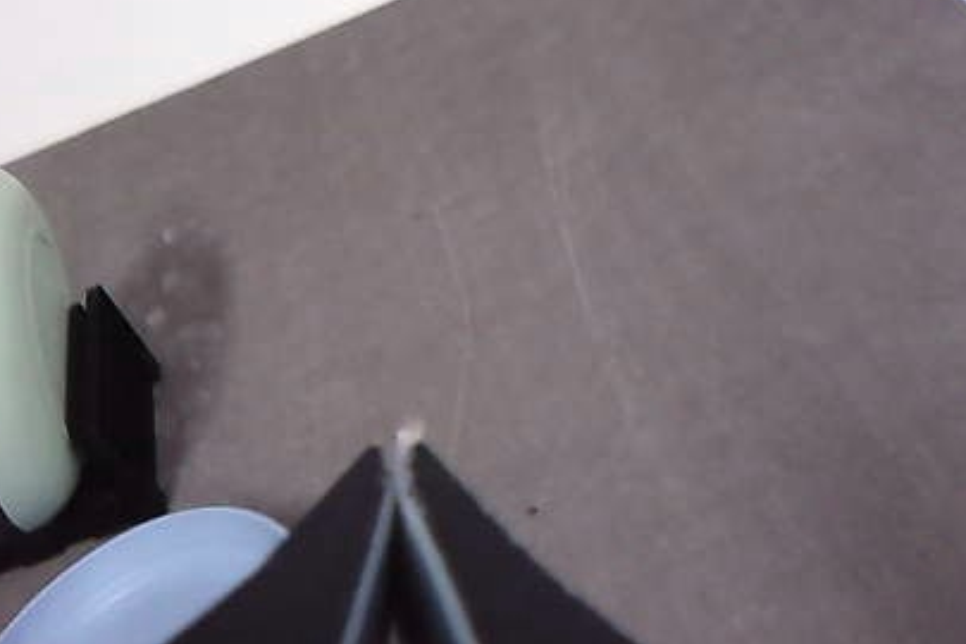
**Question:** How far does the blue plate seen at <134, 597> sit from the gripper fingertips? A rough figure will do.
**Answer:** 45 cm

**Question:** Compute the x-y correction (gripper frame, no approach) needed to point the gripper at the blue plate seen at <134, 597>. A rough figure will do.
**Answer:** left: 13 cm; down: 28 cm

